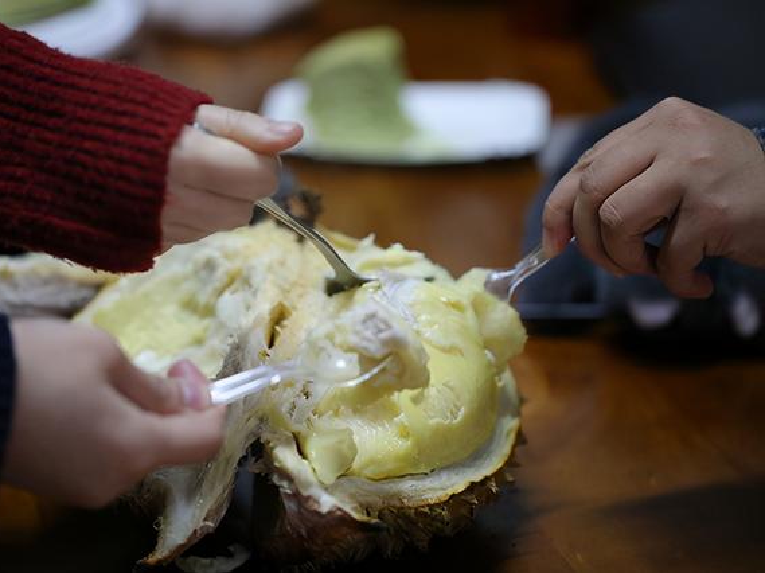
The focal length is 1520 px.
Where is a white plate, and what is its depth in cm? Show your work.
Pixel: (438, 123)
Edges: (264, 115), (549, 123)
Apparent size = √((549 − 264)² + (123 − 115)²) = 285 px
Physical size ≈ 19.0 cm
Depth = focal length × physical size / apparent size = 1520 × 19.0 / 285 = 101.3 cm
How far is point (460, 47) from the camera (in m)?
1.177
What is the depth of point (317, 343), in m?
0.553
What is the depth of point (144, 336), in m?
0.684
